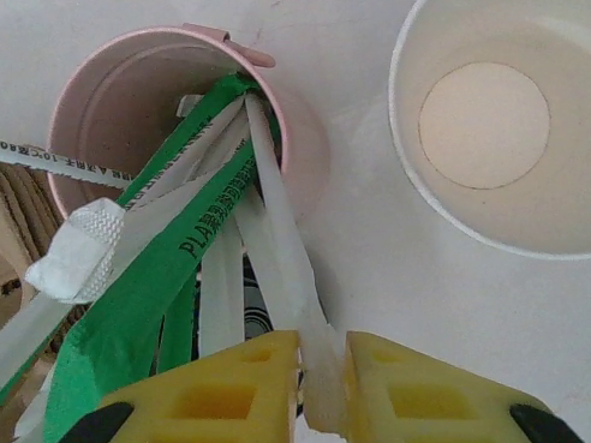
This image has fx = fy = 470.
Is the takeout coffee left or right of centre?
right

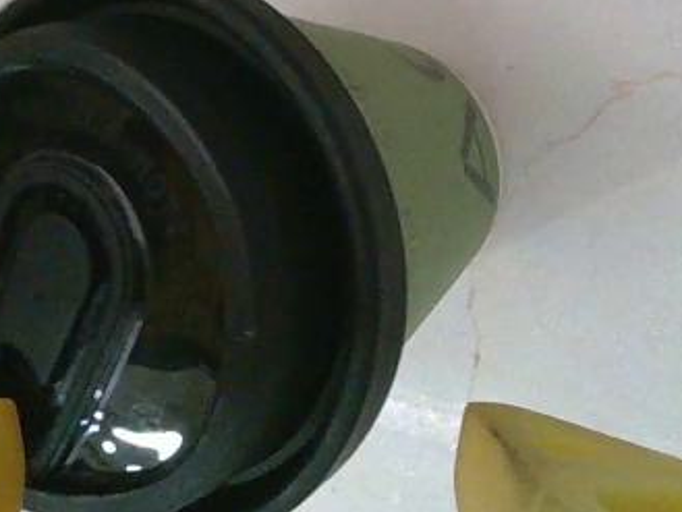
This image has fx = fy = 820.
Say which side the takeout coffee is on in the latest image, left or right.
left

